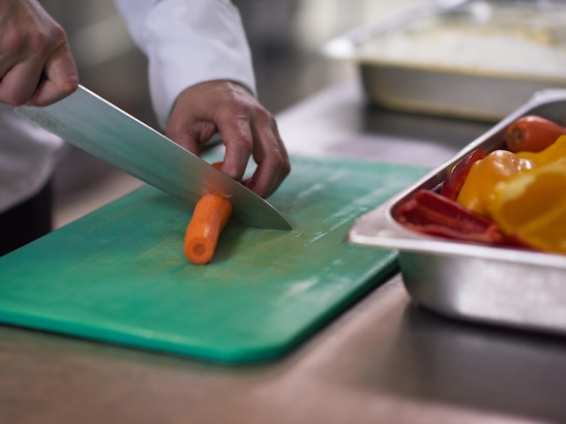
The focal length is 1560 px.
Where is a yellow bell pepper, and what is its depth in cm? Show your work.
Location: (489, 179)
Opposite edges: (460, 204), (514, 154)
Size in pixels = sqrt((514 - 460)^2 + (204 - 154)^2) = 74 px
Physical size: about 5.4 cm
Depth = focal length * physical size / size in pixels = 1560 * 5.4 / 74 = 113.8 cm
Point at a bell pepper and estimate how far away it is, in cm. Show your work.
Location: (447, 219)
Opposite edges: (399, 206), (513, 243)
Size in pixels = sqrt((513 - 399)^2 + (243 - 206)^2) = 120 px
Physical size: about 8.6 cm
Depth = focal length * physical size / size in pixels = 1560 * 8.6 / 120 = 111.8 cm
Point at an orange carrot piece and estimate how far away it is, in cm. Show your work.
Location: (206, 228)
Opposite edges: (192, 262), (218, 194)
Size in pixels = sqrt((218 - 192)^2 + (262 - 194)^2) = 73 px
Physical size: about 5.7 cm
Depth = focal length * physical size / size in pixels = 1560 * 5.7 / 73 = 121.8 cm
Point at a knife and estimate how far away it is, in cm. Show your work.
Location: (147, 155)
Opposite edges: (17, 108), (290, 225)
Size in pixels = sqrt((290 - 17)^2 + (225 - 108)^2) = 297 px
Physical size: about 24.6 cm
Depth = focal length * physical size / size in pixels = 1560 * 24.6 / 297 = 129.2 cm
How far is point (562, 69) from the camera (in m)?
1.63
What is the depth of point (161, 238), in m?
1.29
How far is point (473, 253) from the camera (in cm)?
105.7
